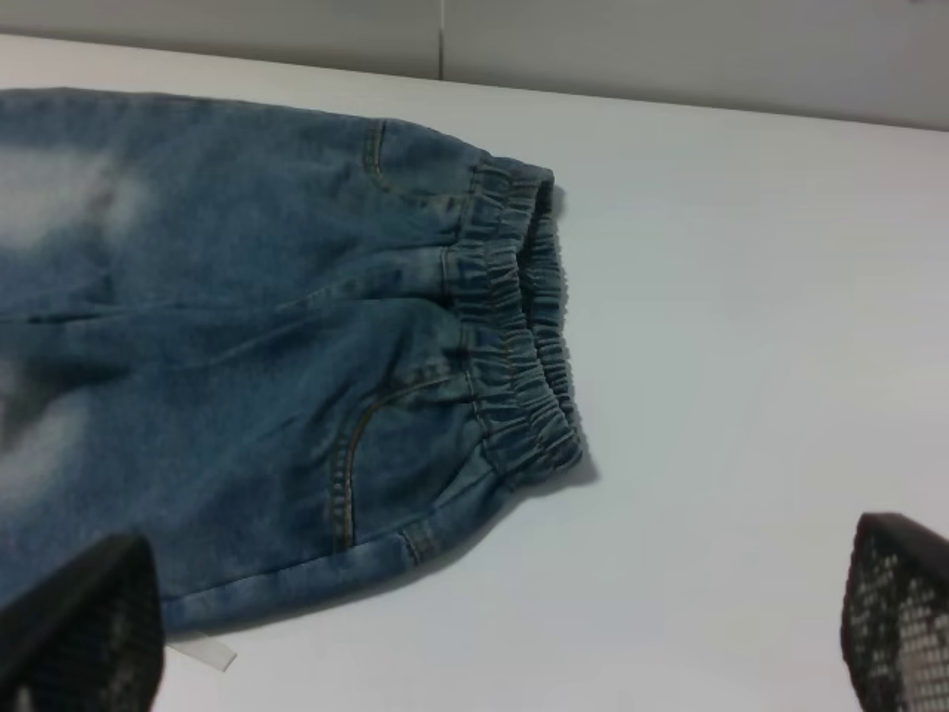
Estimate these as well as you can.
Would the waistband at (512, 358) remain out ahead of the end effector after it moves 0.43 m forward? nope
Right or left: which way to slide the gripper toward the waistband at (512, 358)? right
